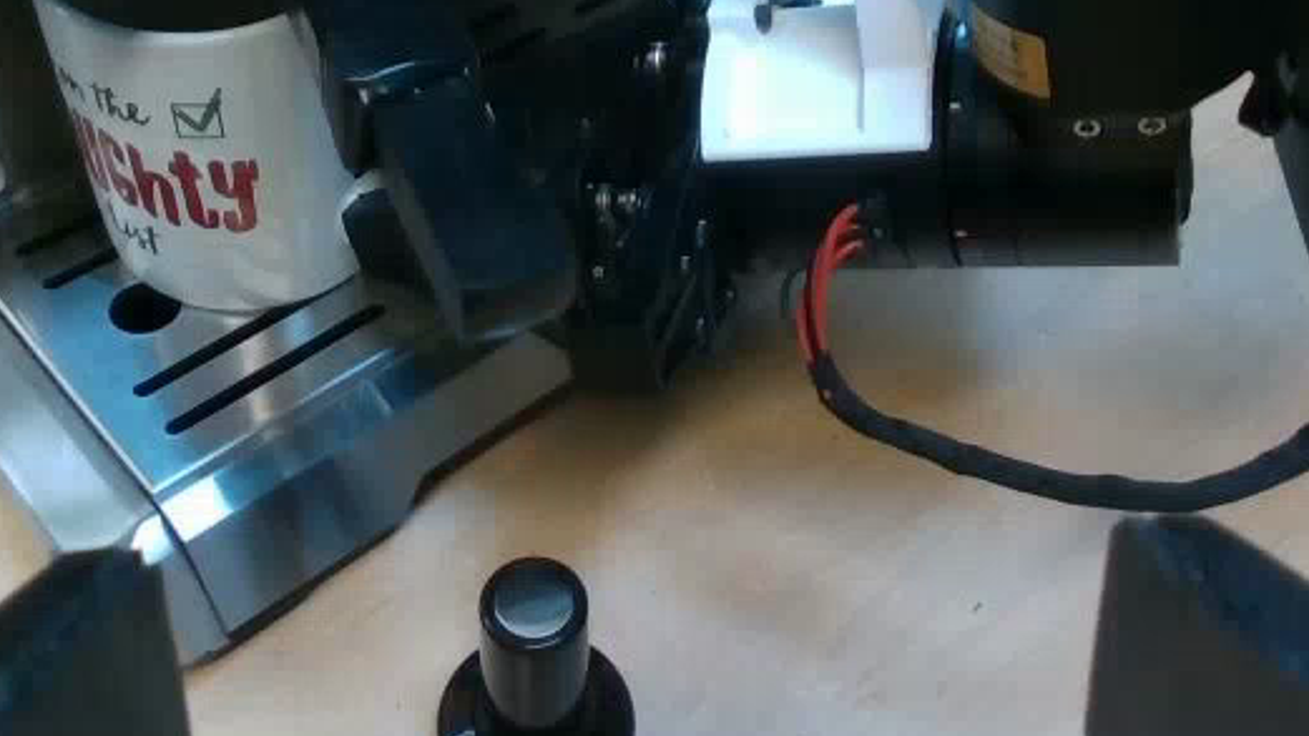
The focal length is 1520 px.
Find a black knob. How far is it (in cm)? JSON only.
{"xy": [533, 722], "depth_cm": 36.2}
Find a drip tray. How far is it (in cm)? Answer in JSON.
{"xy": [282, 433], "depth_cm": 38.2}
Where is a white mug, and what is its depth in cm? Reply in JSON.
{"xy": [187, 69], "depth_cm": 33.9}
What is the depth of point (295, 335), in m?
0.400
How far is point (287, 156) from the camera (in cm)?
36.7
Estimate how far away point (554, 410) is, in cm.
45.8
